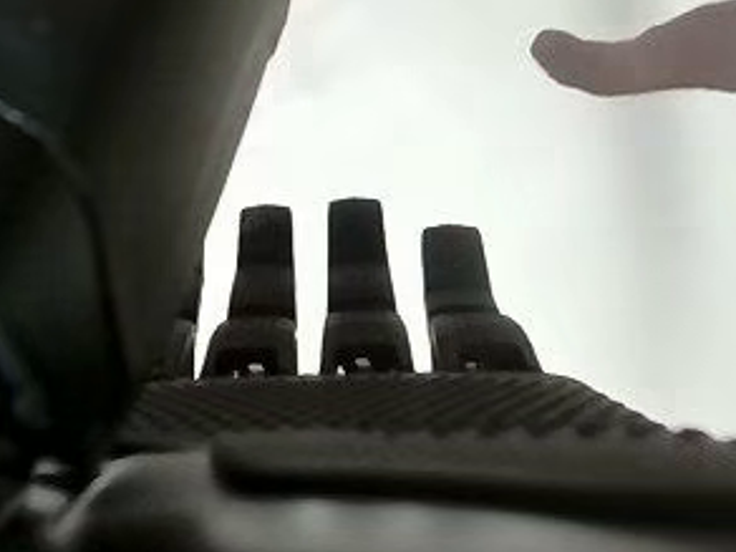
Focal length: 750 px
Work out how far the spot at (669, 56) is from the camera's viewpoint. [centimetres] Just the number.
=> 33.0
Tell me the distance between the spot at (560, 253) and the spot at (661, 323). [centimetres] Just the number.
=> 4.2
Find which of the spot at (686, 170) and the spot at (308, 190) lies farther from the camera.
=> spot at (308, 190)
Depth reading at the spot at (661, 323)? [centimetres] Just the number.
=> 30.1
